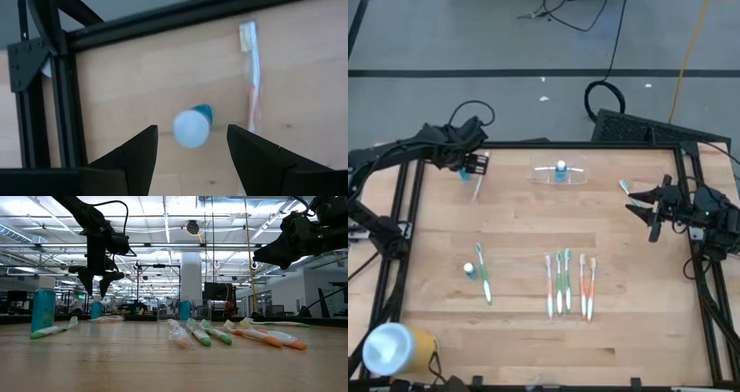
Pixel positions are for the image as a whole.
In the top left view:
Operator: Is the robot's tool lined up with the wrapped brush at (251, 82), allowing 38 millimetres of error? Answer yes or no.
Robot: no
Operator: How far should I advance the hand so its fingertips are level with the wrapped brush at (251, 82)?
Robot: roughly 78 millimetres
